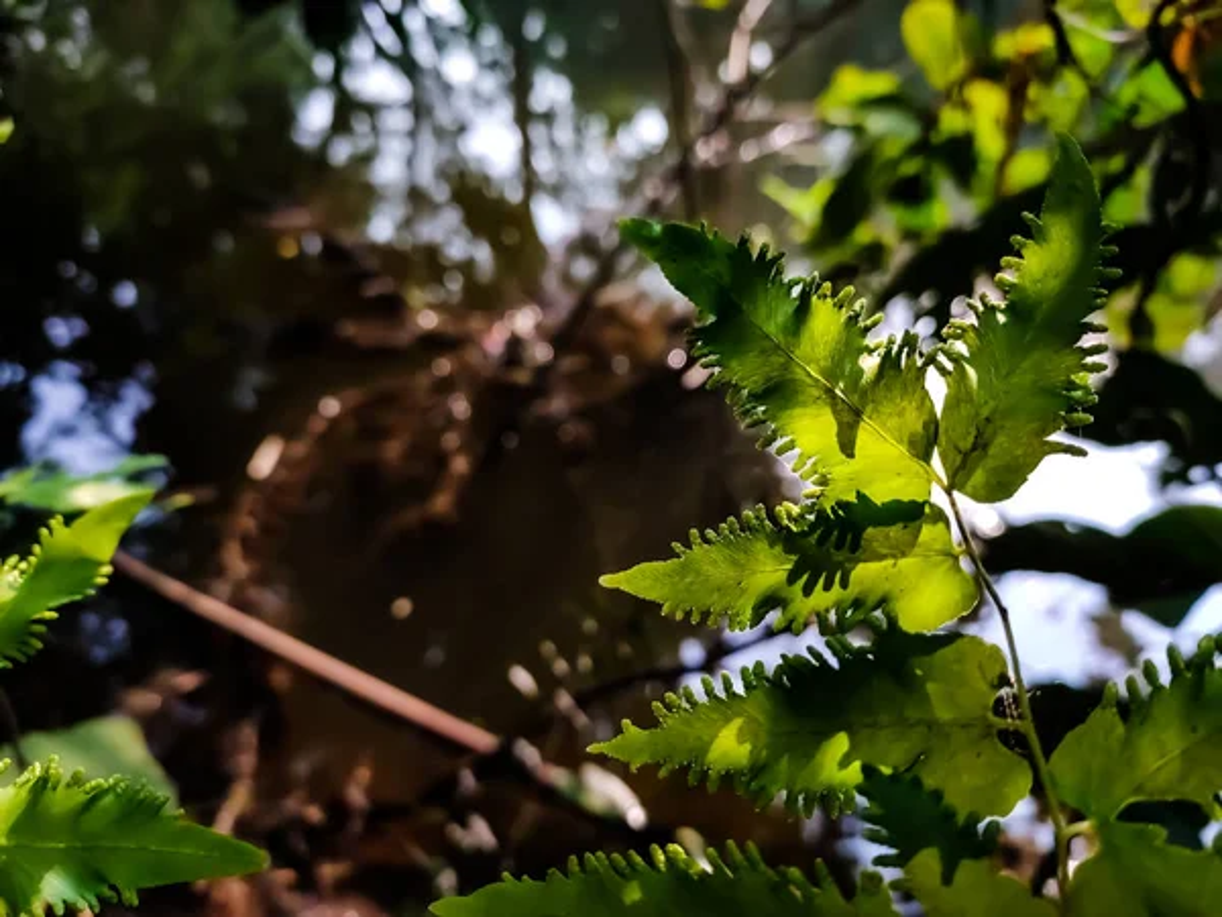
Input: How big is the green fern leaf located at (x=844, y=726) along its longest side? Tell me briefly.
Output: 0.065 m, roughly.
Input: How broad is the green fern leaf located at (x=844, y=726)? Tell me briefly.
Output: 0.027 m
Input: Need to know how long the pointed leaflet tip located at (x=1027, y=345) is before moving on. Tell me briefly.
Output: 0.058 m or so.
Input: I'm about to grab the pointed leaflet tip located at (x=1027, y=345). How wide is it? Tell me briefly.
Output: Just about 0.023 m.
